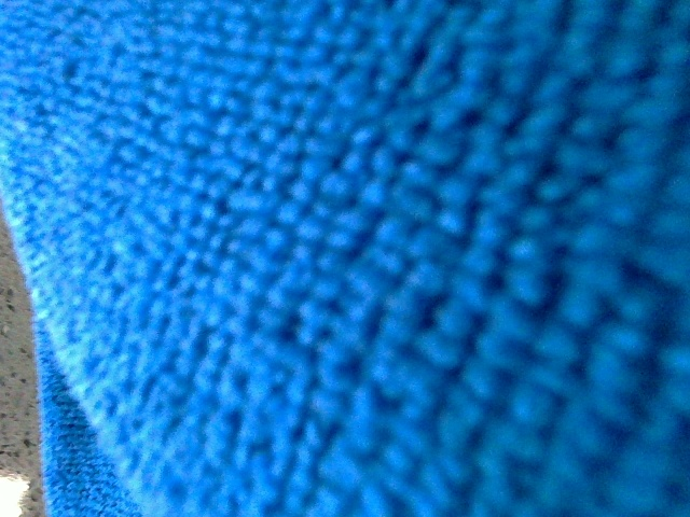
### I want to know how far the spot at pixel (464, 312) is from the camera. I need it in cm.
3.3

